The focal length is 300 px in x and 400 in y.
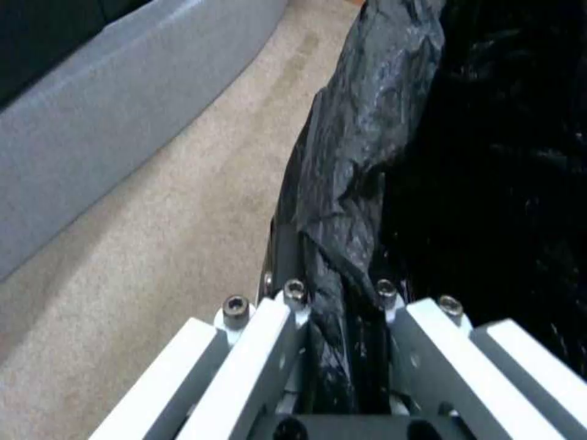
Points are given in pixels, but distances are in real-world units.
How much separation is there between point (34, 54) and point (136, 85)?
142 mm

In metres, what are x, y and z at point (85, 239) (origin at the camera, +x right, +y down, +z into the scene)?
(-0.346, 0.026, 0.488)

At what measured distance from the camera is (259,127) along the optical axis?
653mm

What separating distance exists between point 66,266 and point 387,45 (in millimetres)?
536

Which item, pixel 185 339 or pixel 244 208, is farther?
pixel 244 208

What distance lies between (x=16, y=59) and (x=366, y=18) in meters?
0.422

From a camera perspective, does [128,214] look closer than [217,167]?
Yes

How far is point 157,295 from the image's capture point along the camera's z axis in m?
0.460

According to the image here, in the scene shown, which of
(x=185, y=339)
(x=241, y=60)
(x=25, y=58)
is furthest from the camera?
(x=241, y=60)

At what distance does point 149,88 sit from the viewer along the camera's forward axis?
1.679 ft

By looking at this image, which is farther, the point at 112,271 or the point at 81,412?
the point at 112,271

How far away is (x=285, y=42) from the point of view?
0.808 meters

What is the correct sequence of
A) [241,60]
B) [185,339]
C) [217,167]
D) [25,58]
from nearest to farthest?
[185,339] → [25,58] → [217,167] → [241,60]

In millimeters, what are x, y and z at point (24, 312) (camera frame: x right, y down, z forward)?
(-391, 102, 426)

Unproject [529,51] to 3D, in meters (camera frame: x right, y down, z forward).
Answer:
(0.139, -0.074, 0.175)

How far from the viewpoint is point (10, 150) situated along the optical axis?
1.219ft

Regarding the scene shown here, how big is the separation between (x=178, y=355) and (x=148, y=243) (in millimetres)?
475

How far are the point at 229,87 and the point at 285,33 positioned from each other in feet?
0.772

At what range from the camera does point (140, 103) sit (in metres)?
0.510

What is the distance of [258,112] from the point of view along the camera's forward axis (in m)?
0.675

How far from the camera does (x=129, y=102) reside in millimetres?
490

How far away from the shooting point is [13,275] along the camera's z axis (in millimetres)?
446

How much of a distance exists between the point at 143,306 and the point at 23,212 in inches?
7.48
